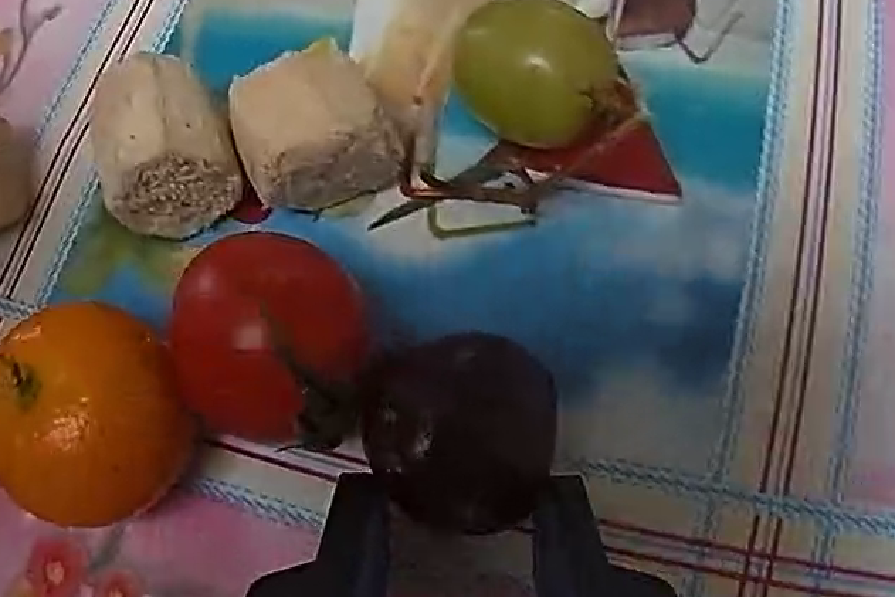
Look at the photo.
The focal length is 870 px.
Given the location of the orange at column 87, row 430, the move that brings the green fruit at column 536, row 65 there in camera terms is 6 cm left, 6 cm down and 2 cm back.
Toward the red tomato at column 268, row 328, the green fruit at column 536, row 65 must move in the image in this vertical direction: down.
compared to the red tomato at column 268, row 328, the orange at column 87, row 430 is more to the left in this shot.
